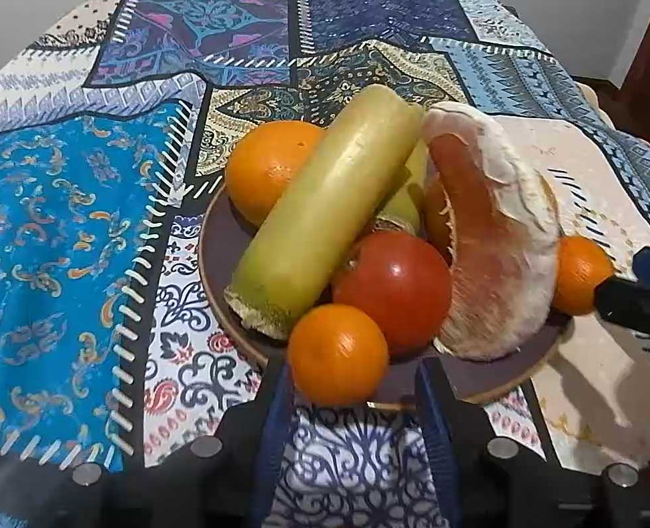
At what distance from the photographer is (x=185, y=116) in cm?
28.3

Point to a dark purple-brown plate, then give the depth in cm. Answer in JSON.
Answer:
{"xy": [223, 261], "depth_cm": 19.1}

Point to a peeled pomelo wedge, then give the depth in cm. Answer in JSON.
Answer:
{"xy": [495, 249], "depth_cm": 14.8}

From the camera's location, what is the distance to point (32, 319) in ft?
0.553

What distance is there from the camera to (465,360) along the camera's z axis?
0.544 feet

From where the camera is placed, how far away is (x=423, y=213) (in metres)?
0.188

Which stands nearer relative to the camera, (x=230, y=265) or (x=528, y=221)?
(x=528, y=221)

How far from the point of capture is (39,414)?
0.476 ft

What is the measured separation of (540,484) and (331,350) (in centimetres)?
7.7

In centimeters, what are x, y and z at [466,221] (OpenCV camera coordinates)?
(5.7, -1.7, 15.8)

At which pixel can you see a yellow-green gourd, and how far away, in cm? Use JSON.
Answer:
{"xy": [330, 209], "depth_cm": 15.8}

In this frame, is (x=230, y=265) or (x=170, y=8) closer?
(x=230, y=265)

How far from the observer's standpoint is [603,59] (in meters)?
1.560

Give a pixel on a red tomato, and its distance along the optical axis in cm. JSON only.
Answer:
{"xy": [395, 290], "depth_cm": 14.7}

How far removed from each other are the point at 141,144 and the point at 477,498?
28.0cm

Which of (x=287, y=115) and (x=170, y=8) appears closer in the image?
(x=287, y=115)

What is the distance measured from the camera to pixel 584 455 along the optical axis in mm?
145

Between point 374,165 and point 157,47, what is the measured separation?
0.943ft

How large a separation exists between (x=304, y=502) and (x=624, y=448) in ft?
0.508

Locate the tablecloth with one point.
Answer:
[1,261]

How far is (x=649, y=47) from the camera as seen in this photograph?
1.350 meters

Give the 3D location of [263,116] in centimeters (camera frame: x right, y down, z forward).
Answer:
(-4.8, -11.2, 29.6)
